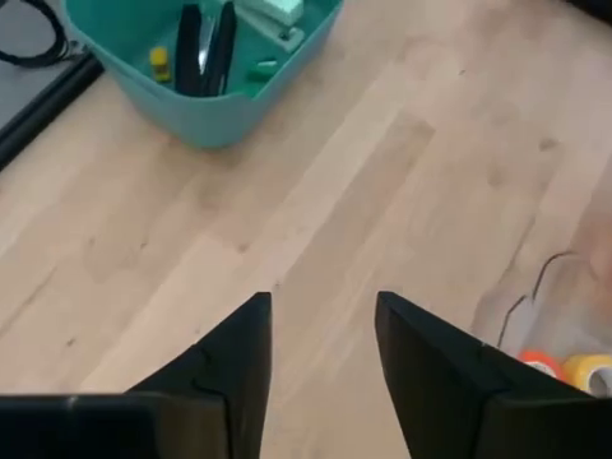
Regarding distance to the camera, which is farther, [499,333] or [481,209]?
[481,209]

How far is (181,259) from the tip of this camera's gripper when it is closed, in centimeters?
32.0

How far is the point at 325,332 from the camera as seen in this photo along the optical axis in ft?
1.317

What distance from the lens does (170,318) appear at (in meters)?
0.386

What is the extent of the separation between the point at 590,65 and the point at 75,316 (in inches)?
26.49

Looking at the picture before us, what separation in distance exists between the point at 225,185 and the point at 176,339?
16.3 centimetres

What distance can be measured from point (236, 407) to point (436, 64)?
1.760 feet

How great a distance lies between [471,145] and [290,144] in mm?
210

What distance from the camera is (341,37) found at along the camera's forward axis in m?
0.511

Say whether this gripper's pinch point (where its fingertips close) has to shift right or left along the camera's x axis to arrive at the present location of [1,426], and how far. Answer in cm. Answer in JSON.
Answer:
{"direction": "left", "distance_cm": 3.1}

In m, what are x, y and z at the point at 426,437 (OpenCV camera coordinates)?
(0.023, 0.039, 0.078)

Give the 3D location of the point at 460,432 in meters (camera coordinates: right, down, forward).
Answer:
(0.024, 0.032, 0.066)

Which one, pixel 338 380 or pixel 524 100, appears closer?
pixel 338 380

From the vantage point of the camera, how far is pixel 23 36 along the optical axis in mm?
1474

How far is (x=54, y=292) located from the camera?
1.239ft

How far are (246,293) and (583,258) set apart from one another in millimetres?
366

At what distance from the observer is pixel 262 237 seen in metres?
0.421

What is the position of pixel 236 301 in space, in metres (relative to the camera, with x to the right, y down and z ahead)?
(-0.068, 0.070, 0.399)

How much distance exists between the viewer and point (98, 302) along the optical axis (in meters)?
0.381

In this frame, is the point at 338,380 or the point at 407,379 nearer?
the point at 407,379

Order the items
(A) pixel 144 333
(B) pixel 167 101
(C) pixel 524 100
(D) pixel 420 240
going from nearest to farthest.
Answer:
(B) pixel 167 101 → (A) pixel 144 333 → (D) pixel 420 240 → (C) pixel 524 100

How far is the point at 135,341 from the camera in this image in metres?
0.375

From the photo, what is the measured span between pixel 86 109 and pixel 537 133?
20.47 inches

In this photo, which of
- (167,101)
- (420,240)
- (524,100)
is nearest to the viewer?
(167,101)

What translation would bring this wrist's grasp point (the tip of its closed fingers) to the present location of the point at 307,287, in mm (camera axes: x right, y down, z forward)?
(-3, 38, 302)

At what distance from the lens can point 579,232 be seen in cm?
47.1

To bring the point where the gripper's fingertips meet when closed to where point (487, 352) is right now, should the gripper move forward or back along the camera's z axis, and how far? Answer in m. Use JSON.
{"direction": "back", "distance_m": 0.036}
